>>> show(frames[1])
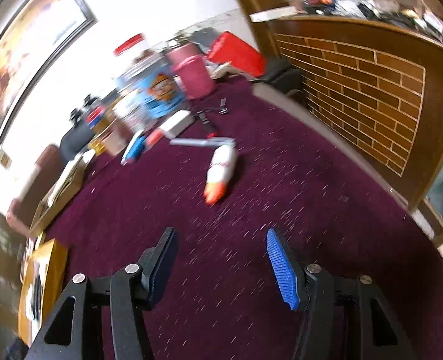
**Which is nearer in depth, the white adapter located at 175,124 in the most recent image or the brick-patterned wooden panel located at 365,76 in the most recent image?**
The white adapter.

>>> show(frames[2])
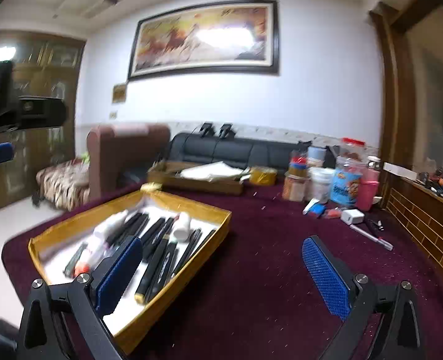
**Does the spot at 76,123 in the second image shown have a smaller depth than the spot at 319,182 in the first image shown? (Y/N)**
N.

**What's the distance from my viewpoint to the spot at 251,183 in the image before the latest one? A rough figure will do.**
9 in.

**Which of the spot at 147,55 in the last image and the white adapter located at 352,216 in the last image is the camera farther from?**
The spot at 147,55 in the last image.

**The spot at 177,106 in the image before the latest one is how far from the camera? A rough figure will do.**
16 in.

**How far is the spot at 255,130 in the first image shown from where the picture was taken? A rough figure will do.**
10 in.

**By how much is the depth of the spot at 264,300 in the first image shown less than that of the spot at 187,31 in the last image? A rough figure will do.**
64 in.

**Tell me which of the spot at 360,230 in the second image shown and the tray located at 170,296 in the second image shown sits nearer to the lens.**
The tray located at 170,296 in the second image shown.

